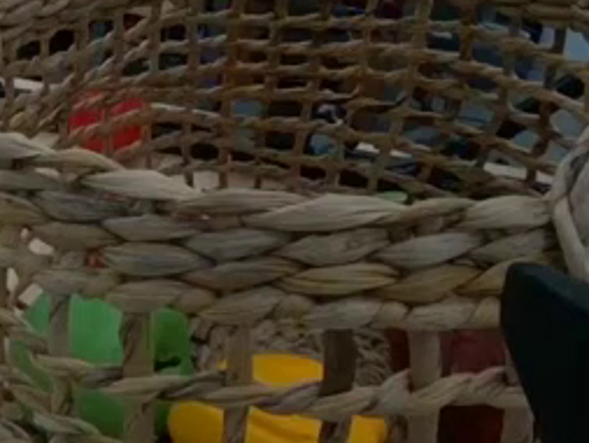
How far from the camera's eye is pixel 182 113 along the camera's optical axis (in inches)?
15.22

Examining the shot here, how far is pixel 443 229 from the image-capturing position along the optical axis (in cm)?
16.2

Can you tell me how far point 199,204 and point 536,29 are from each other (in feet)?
0.853

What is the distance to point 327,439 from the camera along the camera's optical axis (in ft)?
0.584

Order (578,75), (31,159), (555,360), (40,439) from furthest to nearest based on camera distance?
(578,75) > (40,439) > (31,159) > (555,360)

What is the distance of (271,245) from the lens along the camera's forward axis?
0.156 metres

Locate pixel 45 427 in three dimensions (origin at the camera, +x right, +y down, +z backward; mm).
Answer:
(-63, 52, -187)

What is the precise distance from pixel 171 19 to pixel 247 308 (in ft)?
0.806

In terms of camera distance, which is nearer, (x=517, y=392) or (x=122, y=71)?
(x=517, y=392)

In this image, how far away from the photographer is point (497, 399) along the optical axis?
0.599 feet

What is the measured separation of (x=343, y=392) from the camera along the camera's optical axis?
174 millimetres

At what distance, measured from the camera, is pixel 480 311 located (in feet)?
0.553

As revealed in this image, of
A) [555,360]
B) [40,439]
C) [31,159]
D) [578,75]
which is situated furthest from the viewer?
[578,75]

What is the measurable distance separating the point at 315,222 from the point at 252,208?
1.3cm

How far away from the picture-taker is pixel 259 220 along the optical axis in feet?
0.505

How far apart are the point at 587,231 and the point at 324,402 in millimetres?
66

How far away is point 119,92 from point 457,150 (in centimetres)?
17.1

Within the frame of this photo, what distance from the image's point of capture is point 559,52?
34.7cm

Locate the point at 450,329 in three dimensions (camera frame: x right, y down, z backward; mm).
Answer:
(32, 23, -168)

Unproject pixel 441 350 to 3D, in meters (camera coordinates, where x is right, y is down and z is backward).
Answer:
(0.031, 0.028, -0.171)

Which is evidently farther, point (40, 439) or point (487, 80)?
point (487, 80)

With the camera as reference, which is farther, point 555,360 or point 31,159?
point 31,159
